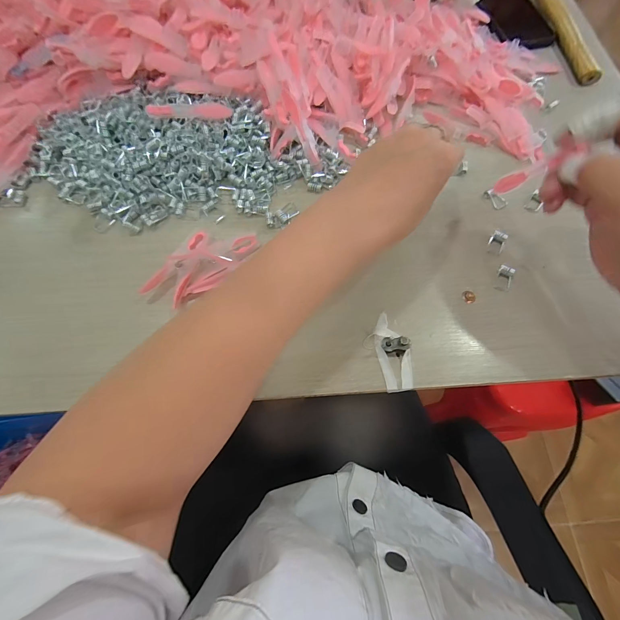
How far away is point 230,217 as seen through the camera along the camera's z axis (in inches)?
12.02

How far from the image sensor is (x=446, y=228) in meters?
0.309

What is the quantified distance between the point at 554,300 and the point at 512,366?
0.262 ft

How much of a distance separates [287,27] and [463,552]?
1.795 feet

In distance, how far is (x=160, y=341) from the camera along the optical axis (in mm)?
182

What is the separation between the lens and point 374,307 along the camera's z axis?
0.276m

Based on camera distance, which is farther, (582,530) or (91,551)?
(582,530)

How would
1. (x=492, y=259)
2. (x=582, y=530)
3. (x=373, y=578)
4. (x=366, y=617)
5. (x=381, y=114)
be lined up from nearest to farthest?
1. (x=366, y=617)
2. (x=373, y=578)
3. (x=492, y=259)
4. (x=381, y=114)
5. (x=582, y=530)

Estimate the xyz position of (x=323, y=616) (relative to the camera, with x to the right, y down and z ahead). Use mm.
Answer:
(7, 146, 151)

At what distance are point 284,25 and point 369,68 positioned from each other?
0.106 meters

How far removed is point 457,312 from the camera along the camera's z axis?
10.97 inches

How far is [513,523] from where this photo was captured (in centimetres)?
32.0

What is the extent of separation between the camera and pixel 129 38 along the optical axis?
0.319 m

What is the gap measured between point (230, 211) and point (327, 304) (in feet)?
0.438

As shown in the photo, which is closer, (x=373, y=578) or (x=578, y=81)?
(x=373, y=578)

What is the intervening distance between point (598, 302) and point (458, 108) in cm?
25.3

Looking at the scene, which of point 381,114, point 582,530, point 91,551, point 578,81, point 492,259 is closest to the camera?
point 91,551

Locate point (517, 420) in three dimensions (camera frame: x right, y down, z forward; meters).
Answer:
(0.350, 0.186, 0.534)

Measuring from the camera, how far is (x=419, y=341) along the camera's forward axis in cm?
26.6

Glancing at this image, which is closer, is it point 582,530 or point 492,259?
point 492,259

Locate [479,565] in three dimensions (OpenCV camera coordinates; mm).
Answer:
(140, 212, 263)

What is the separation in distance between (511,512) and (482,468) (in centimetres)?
4.4

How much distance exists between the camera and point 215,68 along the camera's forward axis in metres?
0.322
